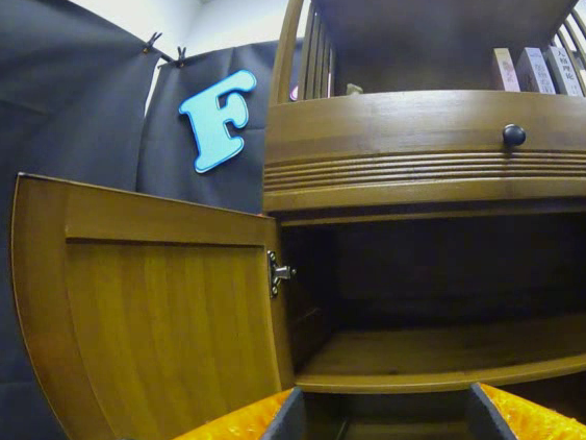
Operator: Guess how far the spot at pixel 187,120 is from the lens.
Robot: Estimated at 0.897 m.
Operator: The spot at pixel 182,68 is how far from the camera?
Robot: It's roughly 0.934 m from the lens.
Operator: Give me the range from the camera to the spot at pixel 173,192.
Robot: Depth: 0.865 m.
Operator: Where along the depth axis is the spot at pixel 238,175, counting from the camera?
Robot: It's 0.833 m away.
